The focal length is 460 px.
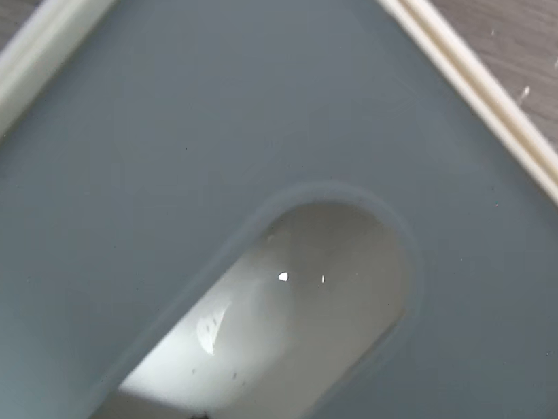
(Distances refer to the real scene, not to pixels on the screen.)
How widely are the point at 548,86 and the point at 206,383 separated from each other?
0.434ft

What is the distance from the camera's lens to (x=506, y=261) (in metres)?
0.066

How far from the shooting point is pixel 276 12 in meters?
0.072

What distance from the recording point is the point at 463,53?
65 mm

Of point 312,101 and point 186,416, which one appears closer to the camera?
point 312,101

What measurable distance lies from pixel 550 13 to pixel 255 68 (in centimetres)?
9.0

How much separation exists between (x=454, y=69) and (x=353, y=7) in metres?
0.018

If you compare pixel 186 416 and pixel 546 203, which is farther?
pixel 186 416

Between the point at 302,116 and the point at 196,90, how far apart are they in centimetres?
1.7

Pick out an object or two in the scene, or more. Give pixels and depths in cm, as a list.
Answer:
- grey box [223, 111]: 7.7 cm

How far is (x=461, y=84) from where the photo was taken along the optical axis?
6.4 centimetres

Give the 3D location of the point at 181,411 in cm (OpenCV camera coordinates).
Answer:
(-2.6, 5.8, 15.9)

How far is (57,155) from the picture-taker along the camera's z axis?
0.275 feet

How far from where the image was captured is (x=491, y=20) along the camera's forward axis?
11.4 cm

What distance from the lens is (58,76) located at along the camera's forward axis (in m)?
0.082

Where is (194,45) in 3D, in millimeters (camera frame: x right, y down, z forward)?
(-12, -24, 76)

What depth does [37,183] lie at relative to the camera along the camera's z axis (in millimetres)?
85
